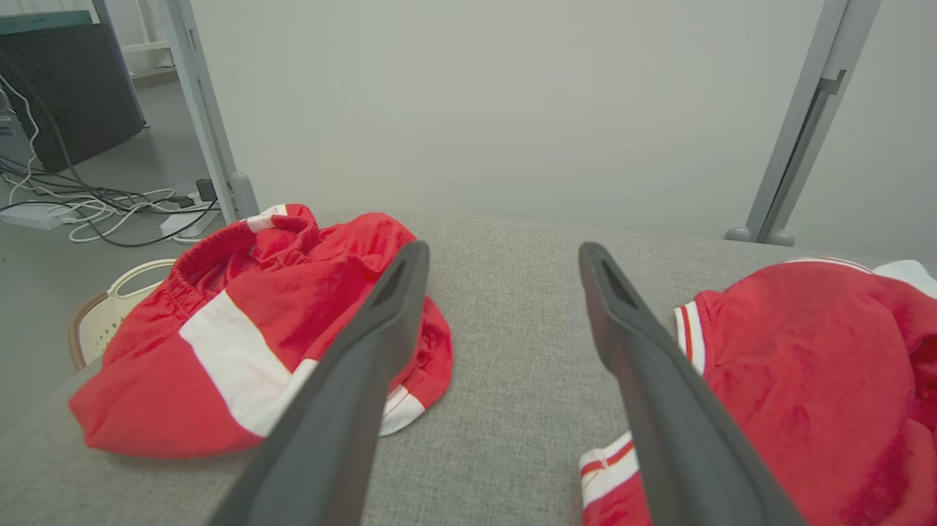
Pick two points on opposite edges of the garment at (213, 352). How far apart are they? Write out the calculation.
Physical size ≈ 17.4 cm
Endpoints: (136, 455), (314, 219)
Size in pixels = √((314 - 136)² + (455 - 219)²) = 296 px
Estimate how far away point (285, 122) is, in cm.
70.4
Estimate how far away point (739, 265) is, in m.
0.346
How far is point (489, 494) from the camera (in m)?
0.172
